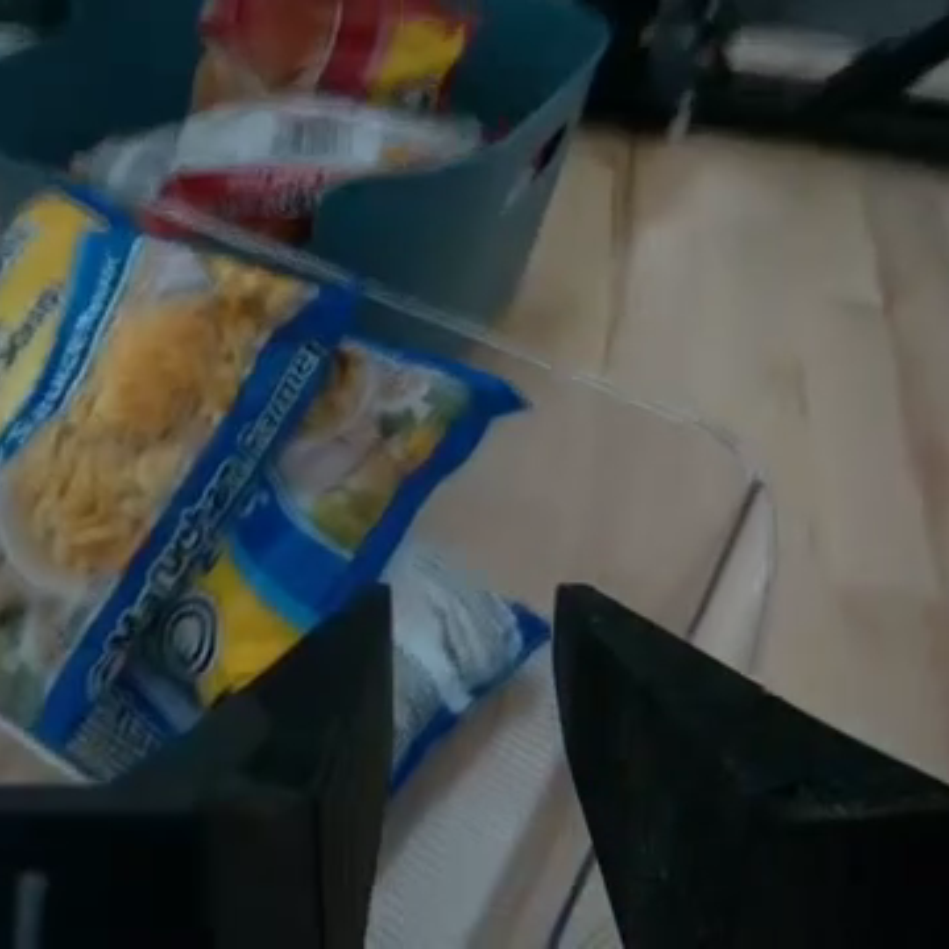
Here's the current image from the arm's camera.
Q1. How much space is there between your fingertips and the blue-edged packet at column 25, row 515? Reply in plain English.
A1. Around 13.8 centimeters, I'd say.

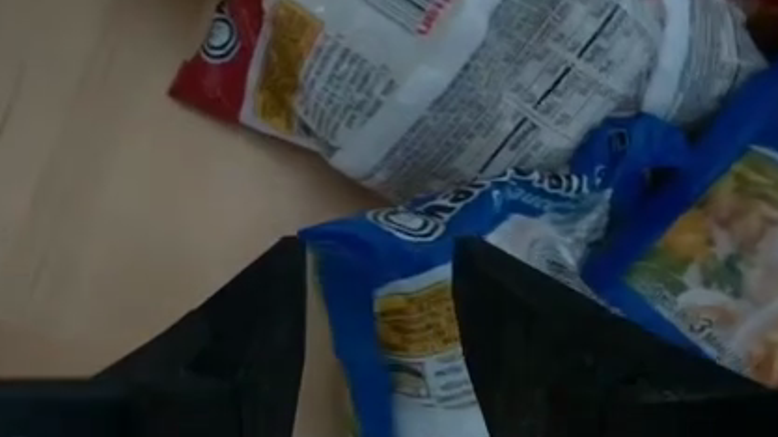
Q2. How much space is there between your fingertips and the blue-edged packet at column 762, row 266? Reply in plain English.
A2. Around 11.3 centimeters, I'd say.

